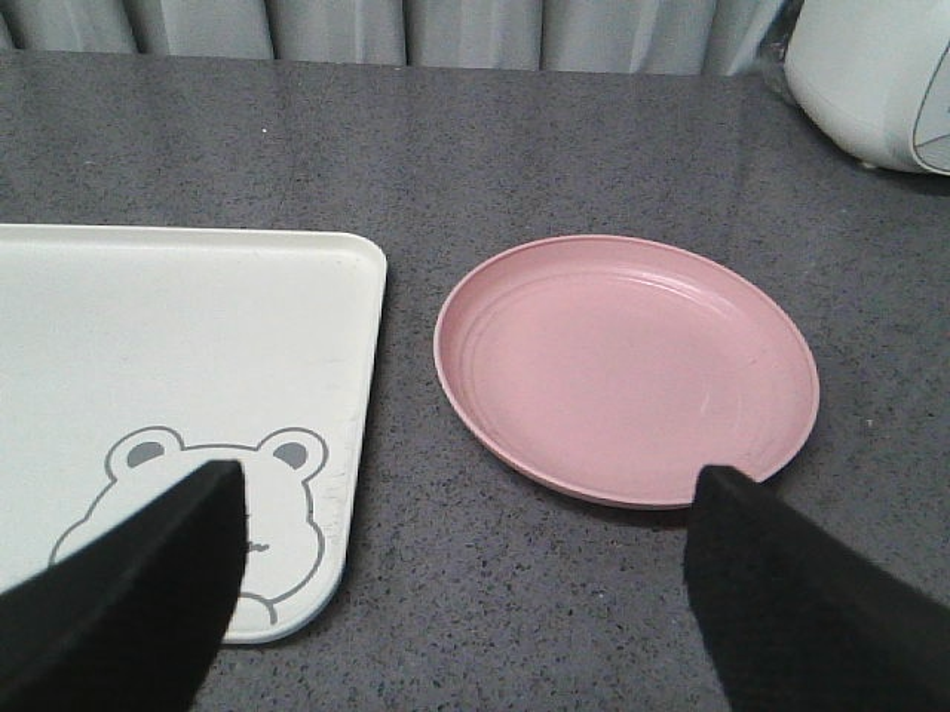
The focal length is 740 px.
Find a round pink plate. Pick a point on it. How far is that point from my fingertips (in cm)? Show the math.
Where the fingertips would meet: pixel (474, 518), depth ≈ 12.0 cm
Round pink plate: pixel (615, 364), depth ≈ 41.2 cm
Ahead = object depth - fingertip depth = 41.2 - 12.0 = 29.2 cm
Right of the fingertips ≈ 7.9 cm
Down from the fingertips ≈ -1.4 cm
Straight-line distance = √(ahead² + right² + down²) = √(29.2² + 7.9² + (-1.4)²) = 30.3 cm
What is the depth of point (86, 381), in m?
0.395
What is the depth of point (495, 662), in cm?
29.8
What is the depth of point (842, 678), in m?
0.072
